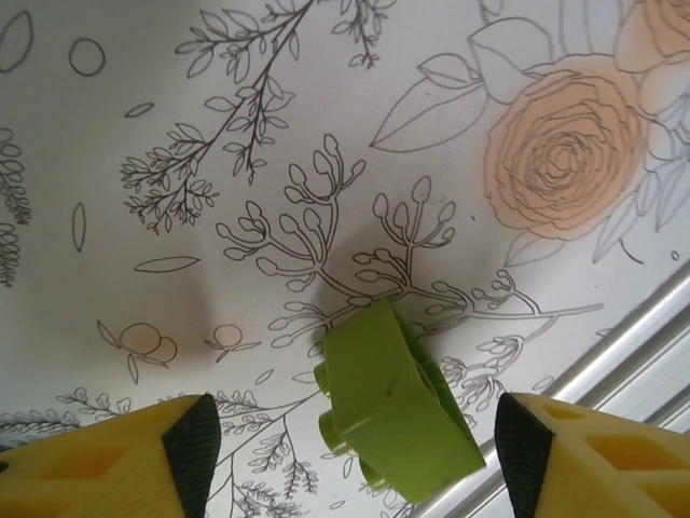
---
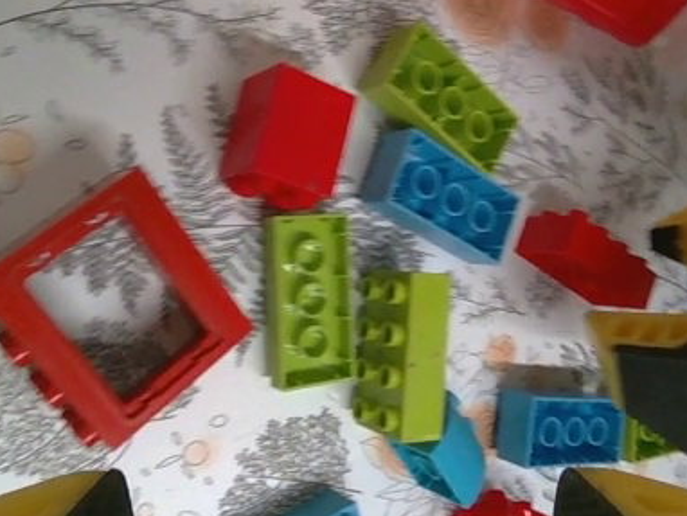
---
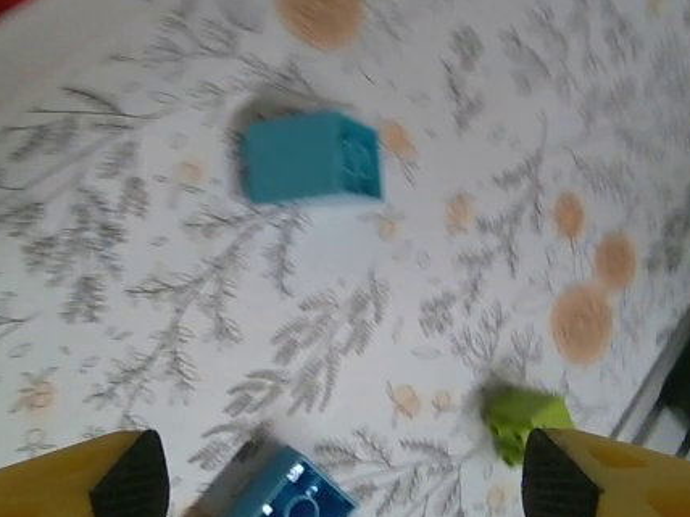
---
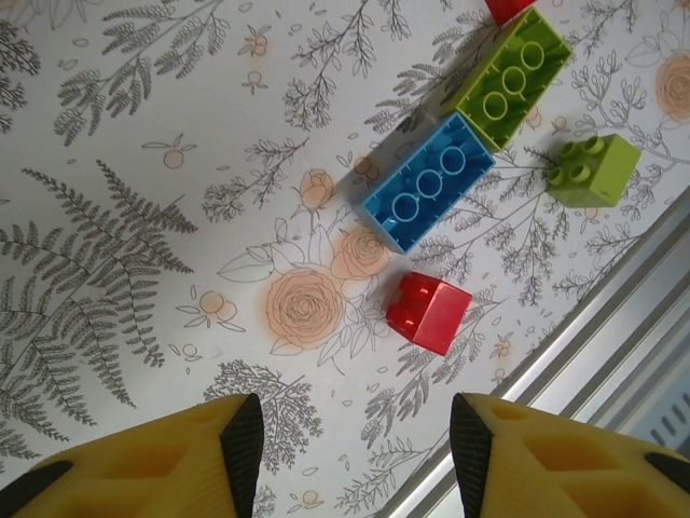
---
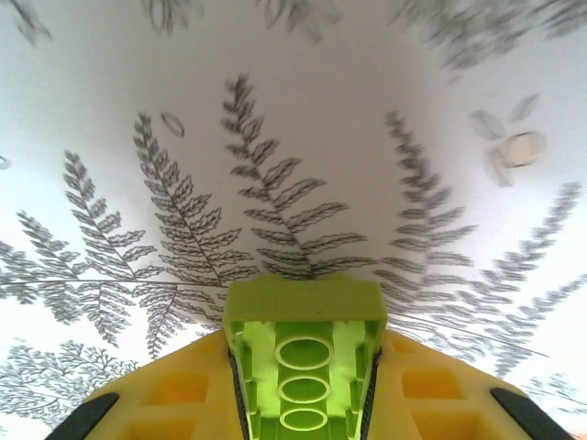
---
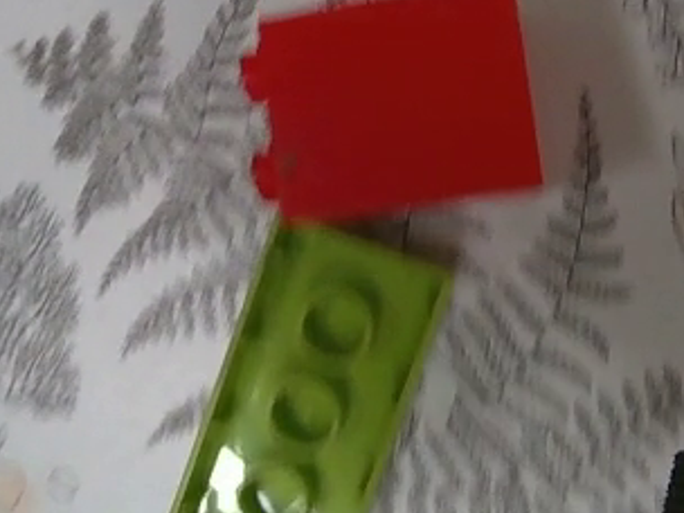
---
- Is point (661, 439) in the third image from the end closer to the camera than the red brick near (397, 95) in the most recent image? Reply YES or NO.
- NO
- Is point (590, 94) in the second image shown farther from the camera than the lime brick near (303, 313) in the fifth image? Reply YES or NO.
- YES
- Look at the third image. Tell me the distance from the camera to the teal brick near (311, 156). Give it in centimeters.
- approximately 23.5 cm
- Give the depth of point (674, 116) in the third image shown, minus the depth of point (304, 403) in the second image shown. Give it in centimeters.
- 8.4 cm
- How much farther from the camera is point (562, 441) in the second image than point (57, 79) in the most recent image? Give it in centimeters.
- 14.9 cm
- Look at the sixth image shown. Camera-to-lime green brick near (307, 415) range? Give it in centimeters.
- approximately 15.4 cm
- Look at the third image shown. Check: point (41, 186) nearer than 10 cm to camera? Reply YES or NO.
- NO
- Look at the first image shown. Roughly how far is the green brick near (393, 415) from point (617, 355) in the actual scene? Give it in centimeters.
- approximately 8.5 cm
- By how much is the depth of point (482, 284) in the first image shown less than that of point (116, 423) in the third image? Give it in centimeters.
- 12.3 cm
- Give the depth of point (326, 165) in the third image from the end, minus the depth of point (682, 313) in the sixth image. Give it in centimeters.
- 5.3 cm
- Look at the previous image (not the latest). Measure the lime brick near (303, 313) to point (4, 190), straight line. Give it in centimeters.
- approximately 6.8 cm
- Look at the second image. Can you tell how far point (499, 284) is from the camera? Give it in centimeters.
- approximately 32.7 cm
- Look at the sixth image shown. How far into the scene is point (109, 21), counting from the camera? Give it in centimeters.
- approximately 16.8 cm
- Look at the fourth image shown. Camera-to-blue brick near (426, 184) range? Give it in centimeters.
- approximately 20.0 cm
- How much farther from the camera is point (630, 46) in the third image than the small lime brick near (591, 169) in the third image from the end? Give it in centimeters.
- 13.8 cm
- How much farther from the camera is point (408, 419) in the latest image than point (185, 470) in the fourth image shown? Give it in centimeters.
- 10.0 cm
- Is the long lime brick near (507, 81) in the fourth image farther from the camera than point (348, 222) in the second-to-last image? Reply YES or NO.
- YES
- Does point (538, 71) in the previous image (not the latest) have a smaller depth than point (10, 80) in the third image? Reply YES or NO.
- YES
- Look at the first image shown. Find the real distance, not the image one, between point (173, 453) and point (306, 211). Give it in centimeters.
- approximately 5.3 cm
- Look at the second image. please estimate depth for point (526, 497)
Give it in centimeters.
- approximately 34.0 cm
